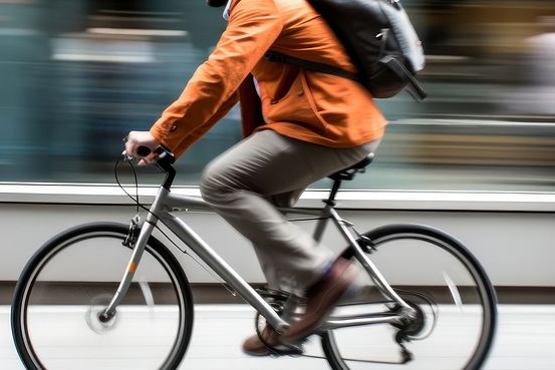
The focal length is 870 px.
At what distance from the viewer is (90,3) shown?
588 cm

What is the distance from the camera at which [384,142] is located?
623 cm

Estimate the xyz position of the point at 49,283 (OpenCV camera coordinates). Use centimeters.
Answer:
(-94, 41, 357)

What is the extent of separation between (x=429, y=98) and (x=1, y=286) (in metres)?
3.25

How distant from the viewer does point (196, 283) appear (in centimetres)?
569

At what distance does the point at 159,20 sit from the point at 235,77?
2.87m

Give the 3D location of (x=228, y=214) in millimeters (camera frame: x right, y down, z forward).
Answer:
(-196, 115, 3457)

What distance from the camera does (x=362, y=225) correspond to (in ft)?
19.8

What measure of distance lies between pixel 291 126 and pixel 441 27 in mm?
3199

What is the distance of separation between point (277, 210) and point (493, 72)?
134 inches

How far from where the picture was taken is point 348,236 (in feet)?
12.0

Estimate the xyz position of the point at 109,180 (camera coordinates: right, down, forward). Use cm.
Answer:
(-114, -3, 589)

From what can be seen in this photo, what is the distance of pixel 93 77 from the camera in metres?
5.91

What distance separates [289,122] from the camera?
3440mm

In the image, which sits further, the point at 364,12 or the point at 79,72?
the point at 79,72

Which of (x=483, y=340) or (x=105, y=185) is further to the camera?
(x=105, y=185)

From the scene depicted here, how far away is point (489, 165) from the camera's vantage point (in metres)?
6.33

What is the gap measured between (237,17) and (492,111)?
11.5 feet

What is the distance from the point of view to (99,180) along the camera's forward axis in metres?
5.89

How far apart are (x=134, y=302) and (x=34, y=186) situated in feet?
8.37
